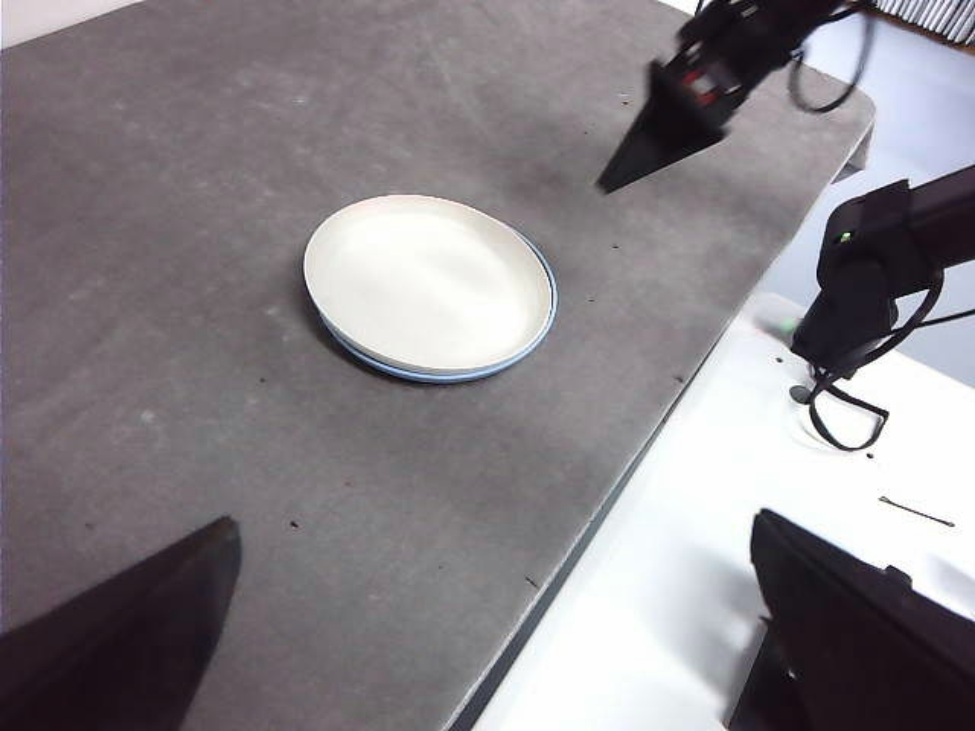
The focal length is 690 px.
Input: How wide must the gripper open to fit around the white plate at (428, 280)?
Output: about 8.0 in
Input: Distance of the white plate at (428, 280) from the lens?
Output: about 23.5 in
